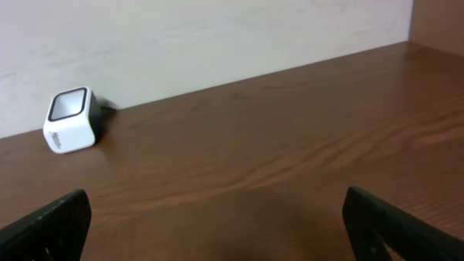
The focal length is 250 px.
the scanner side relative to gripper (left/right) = left
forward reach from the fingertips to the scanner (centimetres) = 34.0
